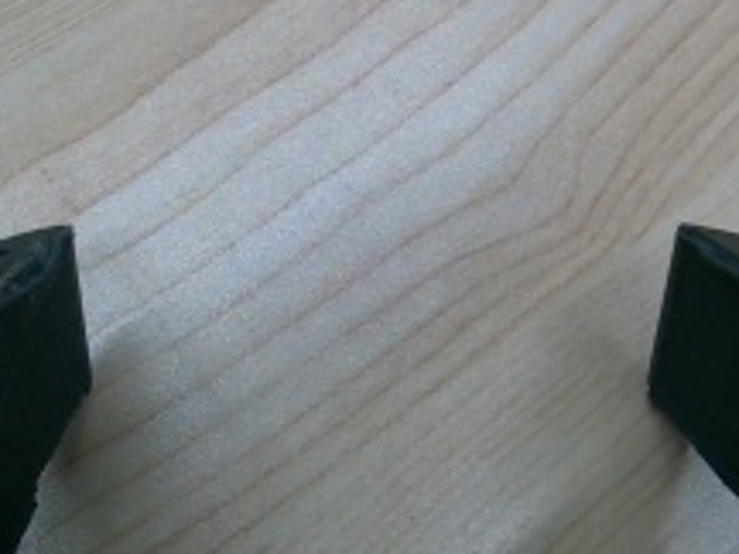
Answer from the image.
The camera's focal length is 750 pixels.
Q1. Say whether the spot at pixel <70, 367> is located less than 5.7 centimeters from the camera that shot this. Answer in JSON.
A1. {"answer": false}

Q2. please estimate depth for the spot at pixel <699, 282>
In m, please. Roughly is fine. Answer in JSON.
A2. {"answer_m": 0.08}

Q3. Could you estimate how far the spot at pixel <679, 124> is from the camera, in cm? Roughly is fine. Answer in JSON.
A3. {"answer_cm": 12}

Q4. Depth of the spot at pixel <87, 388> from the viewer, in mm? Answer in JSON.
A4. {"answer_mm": 97}

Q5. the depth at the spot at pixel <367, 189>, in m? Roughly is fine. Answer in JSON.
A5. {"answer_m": 0.11}

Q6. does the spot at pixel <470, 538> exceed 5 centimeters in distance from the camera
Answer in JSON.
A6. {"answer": true}

